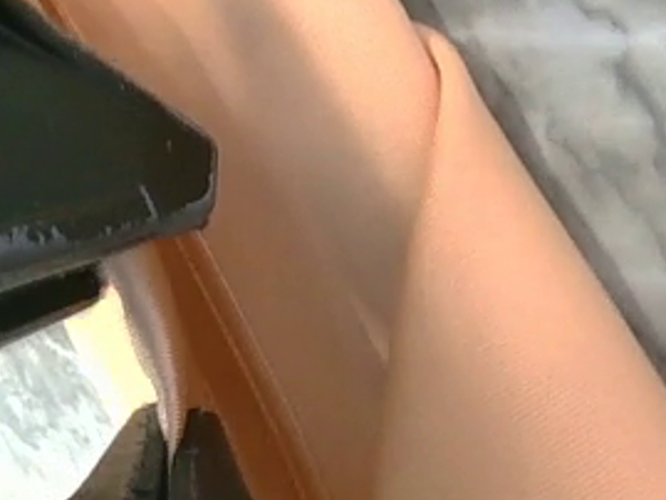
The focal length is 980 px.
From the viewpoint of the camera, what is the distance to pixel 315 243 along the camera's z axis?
5.33 inches

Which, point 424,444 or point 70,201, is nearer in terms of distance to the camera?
point 70,201

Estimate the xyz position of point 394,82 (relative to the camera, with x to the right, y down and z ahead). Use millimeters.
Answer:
(7, -20, 123)

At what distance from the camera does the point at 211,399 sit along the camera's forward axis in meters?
0.140

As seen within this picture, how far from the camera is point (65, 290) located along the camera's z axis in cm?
12.8

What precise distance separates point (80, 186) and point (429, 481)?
0.193 ft

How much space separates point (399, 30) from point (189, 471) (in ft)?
0.196

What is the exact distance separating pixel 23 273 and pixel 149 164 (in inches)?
0.87

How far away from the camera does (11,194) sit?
91 mm

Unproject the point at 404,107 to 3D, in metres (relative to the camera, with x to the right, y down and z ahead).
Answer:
(0.008, -0.017, 0.123)

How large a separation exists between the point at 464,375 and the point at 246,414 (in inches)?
1.46

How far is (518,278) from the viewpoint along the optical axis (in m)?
0.119

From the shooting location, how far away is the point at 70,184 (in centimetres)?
9.7

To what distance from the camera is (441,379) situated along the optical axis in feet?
0.394

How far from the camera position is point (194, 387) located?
0.448 feet

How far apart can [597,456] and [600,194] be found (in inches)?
1.22

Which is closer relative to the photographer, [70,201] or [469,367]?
[70,201]

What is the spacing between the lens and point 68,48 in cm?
10.6

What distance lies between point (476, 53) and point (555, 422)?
4.6 cm

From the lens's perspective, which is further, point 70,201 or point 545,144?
point 545,144

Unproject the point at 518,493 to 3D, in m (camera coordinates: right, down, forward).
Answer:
(0.022, 0.029, 0.118)
